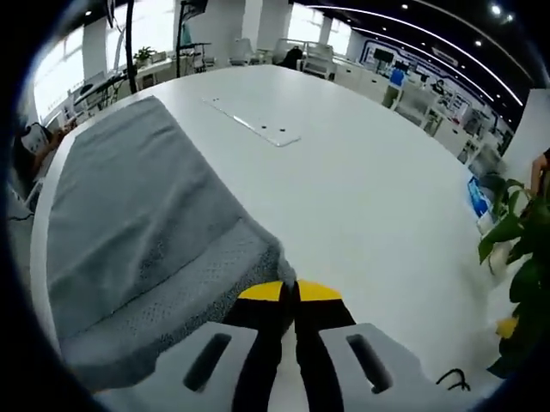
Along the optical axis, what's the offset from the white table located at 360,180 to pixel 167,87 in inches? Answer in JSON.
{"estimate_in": 9.0}
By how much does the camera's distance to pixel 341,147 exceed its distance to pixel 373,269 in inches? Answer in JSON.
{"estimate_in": 5.5}
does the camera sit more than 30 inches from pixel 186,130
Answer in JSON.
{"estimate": false}
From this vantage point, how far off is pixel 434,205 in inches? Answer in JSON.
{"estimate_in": 9.7}
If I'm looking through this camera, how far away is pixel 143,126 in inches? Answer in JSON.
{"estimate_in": 11.1}
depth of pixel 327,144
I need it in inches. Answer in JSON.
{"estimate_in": 11.8}
